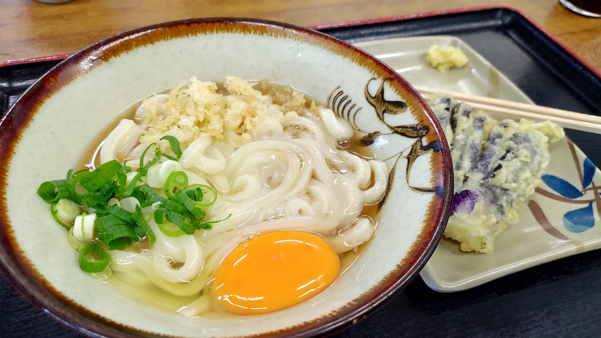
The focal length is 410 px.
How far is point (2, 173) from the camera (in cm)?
11.6
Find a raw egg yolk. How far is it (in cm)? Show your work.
Position in the image: (275, 272)
Edges: (213, 291), (336, 254)
Size in pixels = √((336 - 213)² + (291 - 254)²) = 128 px
Real size ≈ 4.0 cm
Depth = focal length · real size / size in pixels = 410 · 4.0 / 128 = 12.8 cm
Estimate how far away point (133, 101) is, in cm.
16.5
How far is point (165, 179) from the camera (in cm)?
13.2
